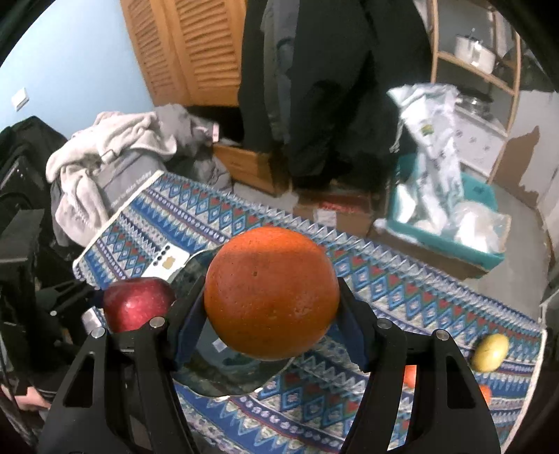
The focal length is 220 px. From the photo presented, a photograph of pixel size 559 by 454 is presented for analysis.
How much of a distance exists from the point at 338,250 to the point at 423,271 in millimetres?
160

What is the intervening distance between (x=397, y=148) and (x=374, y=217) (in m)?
0.266

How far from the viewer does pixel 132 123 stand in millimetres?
502

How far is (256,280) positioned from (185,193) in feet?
1.560

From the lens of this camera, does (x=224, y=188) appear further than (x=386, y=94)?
Yes

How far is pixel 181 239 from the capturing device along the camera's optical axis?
1.458 feet

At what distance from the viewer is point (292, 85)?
41.3 cm

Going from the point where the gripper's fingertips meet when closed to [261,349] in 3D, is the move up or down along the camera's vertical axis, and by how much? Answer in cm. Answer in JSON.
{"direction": "down", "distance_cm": 2.0}

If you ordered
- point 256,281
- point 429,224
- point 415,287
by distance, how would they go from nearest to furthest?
point 256,281, point 415,287, point 429,224

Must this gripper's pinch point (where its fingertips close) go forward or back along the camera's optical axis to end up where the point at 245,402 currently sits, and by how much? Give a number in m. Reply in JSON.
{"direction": "forward", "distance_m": 0.090}

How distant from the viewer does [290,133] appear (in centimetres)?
51.2

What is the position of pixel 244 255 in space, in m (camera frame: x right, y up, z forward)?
(-0.011, -0.013, 0.093)

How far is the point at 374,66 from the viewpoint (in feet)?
1.108

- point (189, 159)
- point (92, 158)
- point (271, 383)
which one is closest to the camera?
point (271, 383)

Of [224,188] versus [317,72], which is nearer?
[317,72]

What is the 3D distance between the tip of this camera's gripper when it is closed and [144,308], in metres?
0.100

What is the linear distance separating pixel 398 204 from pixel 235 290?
0.516 metres

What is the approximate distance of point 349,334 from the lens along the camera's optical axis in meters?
0.080

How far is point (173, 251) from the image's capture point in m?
0.420

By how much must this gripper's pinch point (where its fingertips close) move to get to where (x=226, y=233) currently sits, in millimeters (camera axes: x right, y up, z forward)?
(-91, 22, 302)

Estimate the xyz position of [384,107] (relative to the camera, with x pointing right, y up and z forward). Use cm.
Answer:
(26.3, 27.5, 39.2)

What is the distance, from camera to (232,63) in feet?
1.791

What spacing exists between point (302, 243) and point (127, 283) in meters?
0.147

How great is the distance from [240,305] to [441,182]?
50.6cm

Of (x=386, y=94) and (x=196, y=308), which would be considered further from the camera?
(x=386, y=94)

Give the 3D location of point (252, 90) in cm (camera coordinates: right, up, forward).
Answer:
(-4.9, 37.8, 51.5)

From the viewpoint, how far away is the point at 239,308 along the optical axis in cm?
8.5
